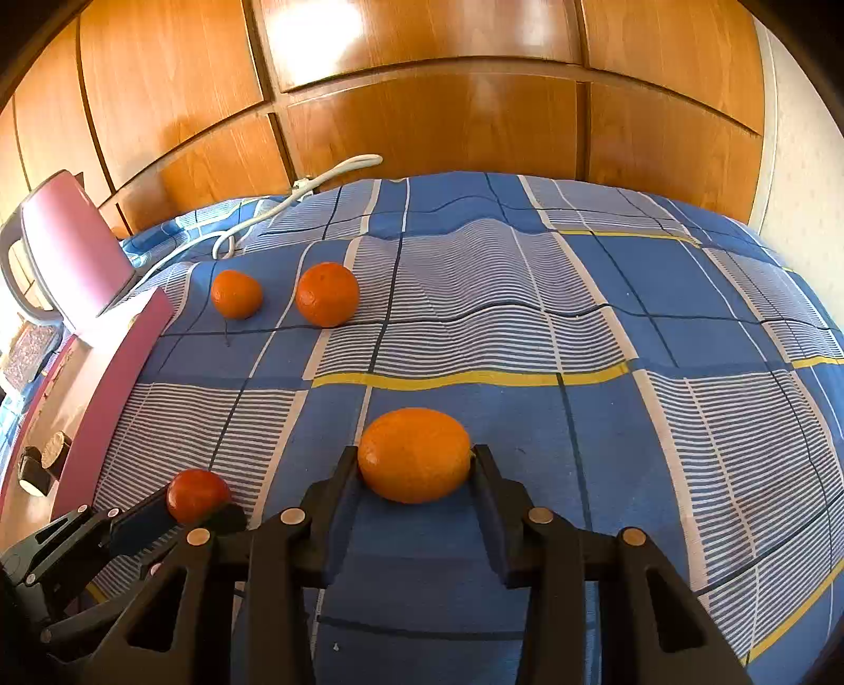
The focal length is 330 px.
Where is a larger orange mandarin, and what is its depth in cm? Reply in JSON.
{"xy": [414, 455], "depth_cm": 10.0}
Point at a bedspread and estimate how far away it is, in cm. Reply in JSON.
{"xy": [640, 362], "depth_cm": 13.6}
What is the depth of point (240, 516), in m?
0.110
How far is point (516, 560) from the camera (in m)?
0.065
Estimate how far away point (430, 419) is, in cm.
10.8
